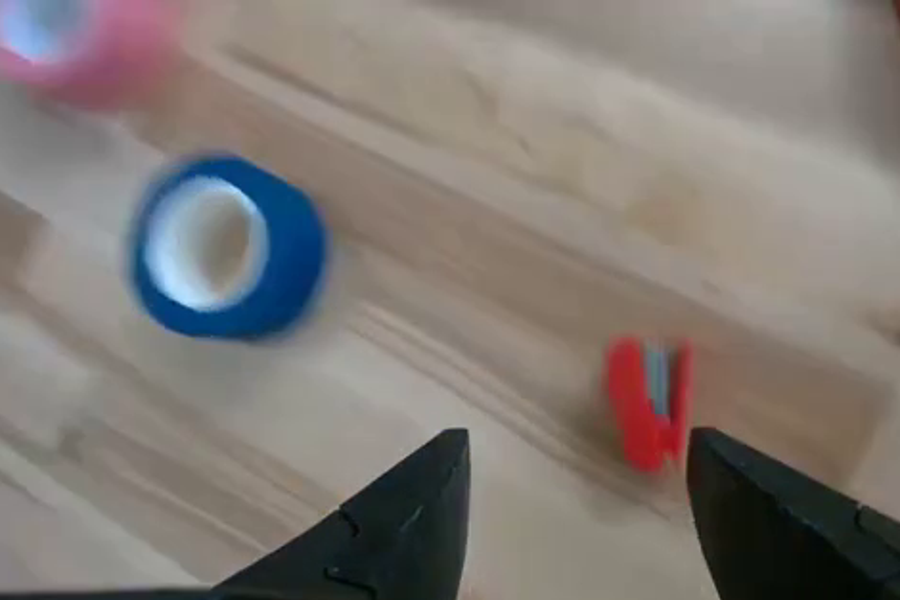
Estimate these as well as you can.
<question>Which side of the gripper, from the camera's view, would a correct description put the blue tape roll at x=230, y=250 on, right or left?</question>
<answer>Left</answer>
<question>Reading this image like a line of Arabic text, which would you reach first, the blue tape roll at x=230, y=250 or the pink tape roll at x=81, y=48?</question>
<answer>The blue tape roll</answer>
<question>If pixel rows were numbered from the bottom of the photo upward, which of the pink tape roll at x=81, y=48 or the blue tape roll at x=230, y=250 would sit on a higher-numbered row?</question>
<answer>The pink tape roll</answer>
